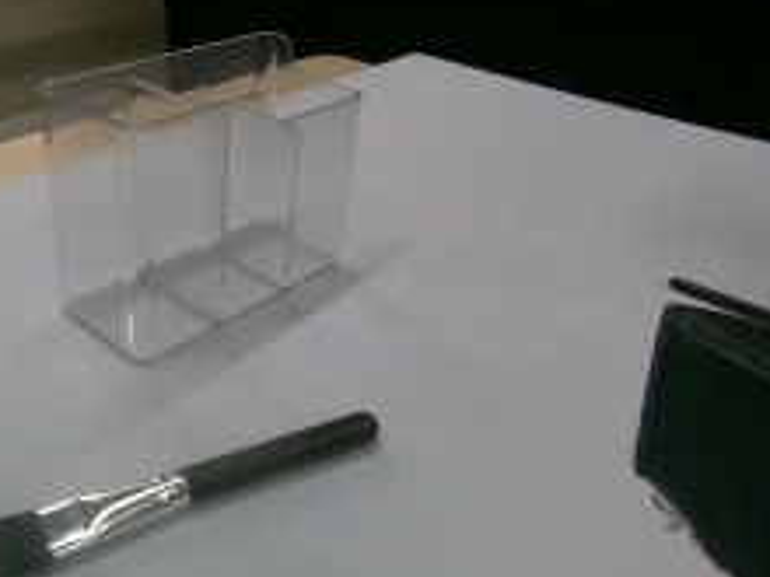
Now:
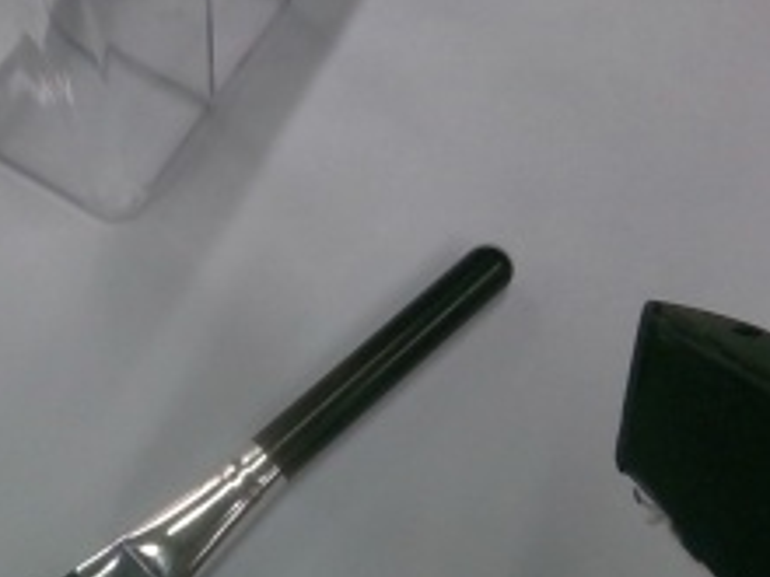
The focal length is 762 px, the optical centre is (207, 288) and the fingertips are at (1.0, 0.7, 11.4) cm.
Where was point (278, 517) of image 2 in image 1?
[181, 519]
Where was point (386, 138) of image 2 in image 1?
[323, 360]
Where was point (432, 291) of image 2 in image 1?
[320, 426]
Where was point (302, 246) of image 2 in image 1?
[250, 399]
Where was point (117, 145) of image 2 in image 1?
[153, 330]
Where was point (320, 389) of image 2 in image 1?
[229, 456]
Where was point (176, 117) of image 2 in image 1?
[196, 326]
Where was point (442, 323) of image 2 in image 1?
[321, 439]
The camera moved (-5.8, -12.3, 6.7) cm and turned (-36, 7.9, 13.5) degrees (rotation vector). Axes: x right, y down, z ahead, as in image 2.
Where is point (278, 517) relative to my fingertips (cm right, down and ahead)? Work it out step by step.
In image 1: (181, 519)
Lens distortion: small
With the camera's turn undone = (181, 519) rotated by (36, -7.9, -13.5) degrees = (69, 40)
Parallax in y = 40 − 517 = -477 px
Pixels from centre = 40 − 288 = -248 px
Depth = (focal length × move down − pixels from centre × move ahead) / parallax = (762 × (-12.3) − (-248) × 6.7) / (-477) = (-9372.6 − (-1661.6)) / (-477) = -7711 / (-477) = 16.2 cm
Right of the camera = (x − centre x) × depth / focal length = (278 − 207) × 16.2 / 762 = 1.5 cm
Down from the camera = (y − centre y) × depth / focal length = (517 − 288) × 16.2 / 762 = 4.9 cm
Offset = (right, down, depth) − fingertips = (1.5, 4.9, 16.2) − (1.0, 0.7, 11.4) = (0.5, 4.2, 4.8) cm
Between the fingers? no
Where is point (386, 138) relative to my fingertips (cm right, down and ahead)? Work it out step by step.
In image 1: (323, 360)
Lens distortion: small
With the camera's turn undone = (323, 360) rotated by (36, -7.9, -13.5) degrees = (176, -179)
Parallax in y = -179 − 138 = -317 px
Pixels from centre = -179 − 288 = -467 px
Depth = (focal length × move down − pixels from centre × move ahead) / parallax = (762 × (-12.3) − (-467) × 6.7) / (-317) = (-9372.6 − (-3128.9)) / (-317) = -6243.7 / (-317) = 19.7 cm
Right of the camera = (x − centre x) × depth / focal length = (386 − 207) × 19.7 / 762 = 4.6 cm
Down from the camera = (y − centre y) × depth / focal length = (138 − 288) × 19.7 / 762 = -3.9 cm
Offset = (right, down, depth) − fingertips = (4.6, -3.9, 19.7) − (1.0, 0.7, 11.4) = (3.6, -4.6, 8.3) cm
Between the fingers? no
